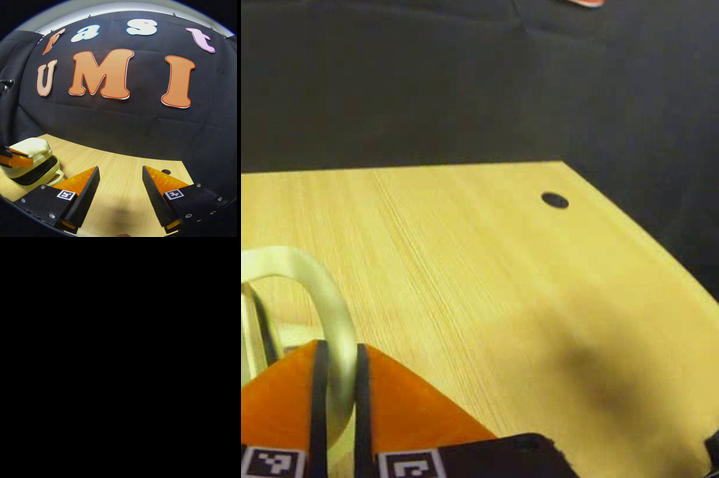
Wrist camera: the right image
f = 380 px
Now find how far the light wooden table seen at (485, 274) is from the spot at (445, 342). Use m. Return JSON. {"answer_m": 0.120}
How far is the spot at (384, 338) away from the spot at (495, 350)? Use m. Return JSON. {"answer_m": 0.111}
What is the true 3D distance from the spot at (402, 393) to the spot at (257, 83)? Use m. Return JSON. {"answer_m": 0.496}
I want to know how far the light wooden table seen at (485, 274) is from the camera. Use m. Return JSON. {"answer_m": 0.451}
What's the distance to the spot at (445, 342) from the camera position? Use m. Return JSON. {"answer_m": 0.357}
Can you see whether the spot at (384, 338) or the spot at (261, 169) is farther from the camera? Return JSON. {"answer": "spot at (261, 169)"}
